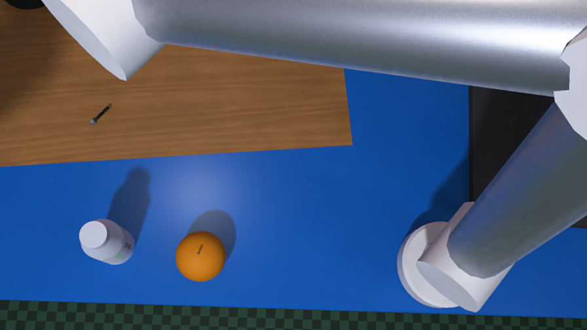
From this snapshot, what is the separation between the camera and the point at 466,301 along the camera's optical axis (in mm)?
579

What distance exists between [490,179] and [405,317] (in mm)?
879

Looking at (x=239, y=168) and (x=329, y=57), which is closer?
(x=329, y=57)

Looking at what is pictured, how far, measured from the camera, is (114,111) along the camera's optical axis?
0.745 m

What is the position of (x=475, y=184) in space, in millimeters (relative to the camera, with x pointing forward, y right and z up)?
(734, 246, -26)

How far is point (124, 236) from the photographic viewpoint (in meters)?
0.644

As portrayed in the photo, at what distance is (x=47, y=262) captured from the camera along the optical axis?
2.251ft

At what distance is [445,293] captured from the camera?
0.615 metres

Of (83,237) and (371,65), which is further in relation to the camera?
(83,237)

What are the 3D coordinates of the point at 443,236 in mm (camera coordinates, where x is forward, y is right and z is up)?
(592, 163, -78)

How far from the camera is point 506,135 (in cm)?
75.6

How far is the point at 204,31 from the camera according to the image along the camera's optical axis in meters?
0.313

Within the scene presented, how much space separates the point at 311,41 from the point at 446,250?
1.192 ft

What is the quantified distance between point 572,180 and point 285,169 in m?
0.462

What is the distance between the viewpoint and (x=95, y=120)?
73.4cm

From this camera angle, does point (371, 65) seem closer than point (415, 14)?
No

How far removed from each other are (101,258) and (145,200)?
11.5 cm

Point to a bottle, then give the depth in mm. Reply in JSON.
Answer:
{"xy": [107, 241], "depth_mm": 606}
